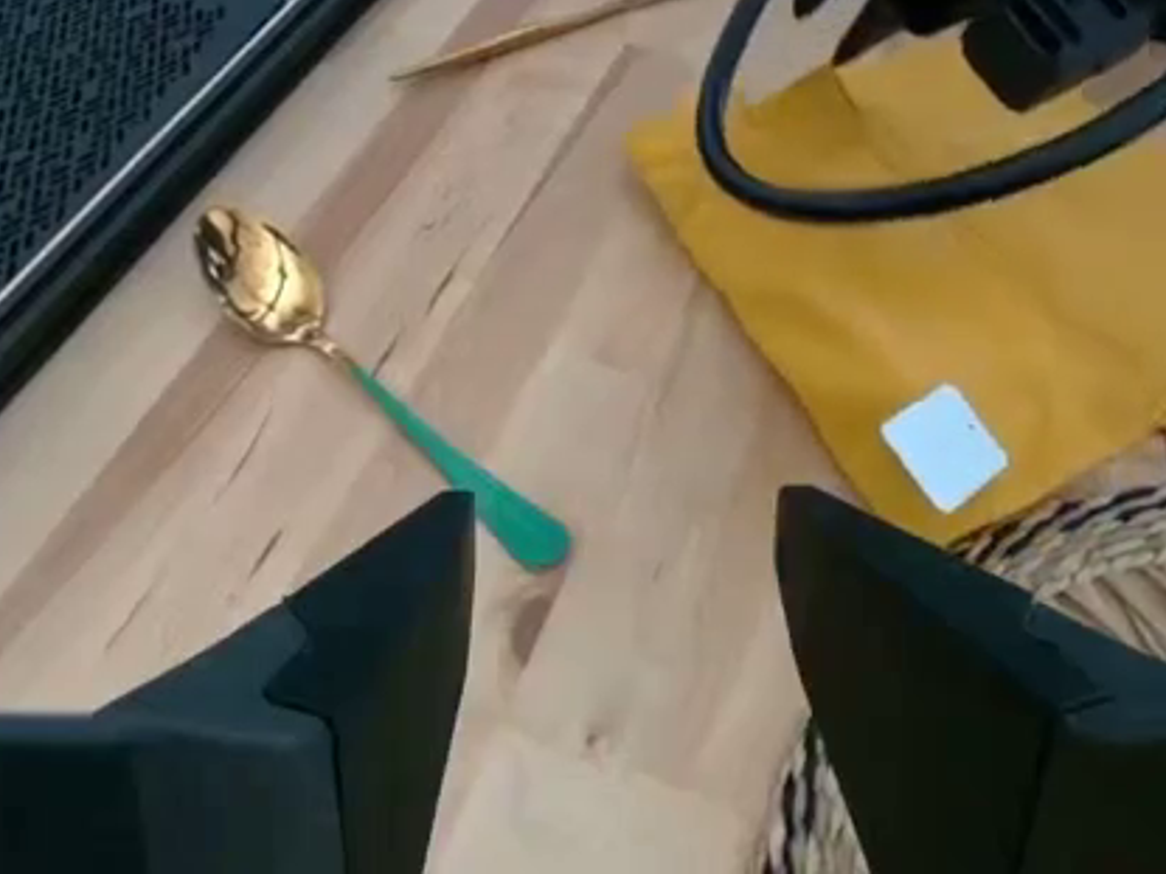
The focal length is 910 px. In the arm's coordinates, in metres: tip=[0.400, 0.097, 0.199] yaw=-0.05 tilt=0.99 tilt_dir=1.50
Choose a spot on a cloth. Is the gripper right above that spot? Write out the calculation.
Cloth: pixel (1108, 299)
Spot straight below the gripper: (572, 845)
Gap right in the picture ≈ 0.228 m
Gap up in the picture ≈ 0.202 m
Picture right, in the arm's axes = (cos(yaw), sin(yaw)) = (cos(-0.05), sin(-0.05)) = (0.999, -0.050)
Picture up, in the arm's axes = (-sin(yaw), cos(yaw)) = (0.050, 0.999)
Move = gap right × picture right + gap up × picture up = 0.228 × (0.999, -0.050) + 0.202 × (0.050, 0.999) = (0.238, 0.190) m
Goal = tip + move = (0.400, 0.097) + (0.238, 0.190) = (0.638, 0.287) m
Length of the move = √(0.238² + 0.190²) = 0.305 m
Lined up (within 0.02 m)? 0.305 ≥ 0.02, so no
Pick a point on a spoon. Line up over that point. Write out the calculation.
Spoon: pixel (257, 271)
Spot straight below the gripper: (572, 845)
Gap right in the picture ≈ -0.123 m
Gap up in the picture ≈ 0.202 m
Picture right, in the arm's axes = (cos(yaw), sin(yaw)) = (cos(-0.05), sin(-0.05)) = (0.999, -0.050)
Picture up, in the arm's axes = (-sin(yaw), cos(yaw)) = (0.050, 0.999)
Move = gap right × picture right + gap up × picture up = -0.123 × (0.999, -0.050) + 0.202 × (0.050, 0.999) = (-0.113, 0.208) m
Goal = tip + move = (0.400, 0.097) + (-0.113, 0.208) = (0.287, 0.305) m
Length of the move = √((-0.113)² + 0.208²) = 0.237 m
Lined up before the move (within 0.02 m)? 0.237 ≥ 0.02, so no
